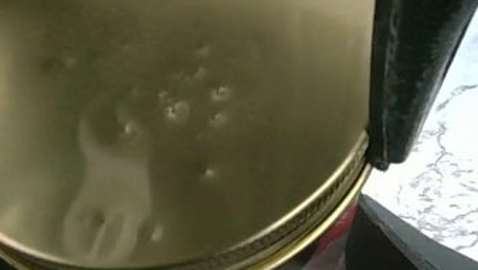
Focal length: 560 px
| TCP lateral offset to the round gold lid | 8 millimetres to the left |
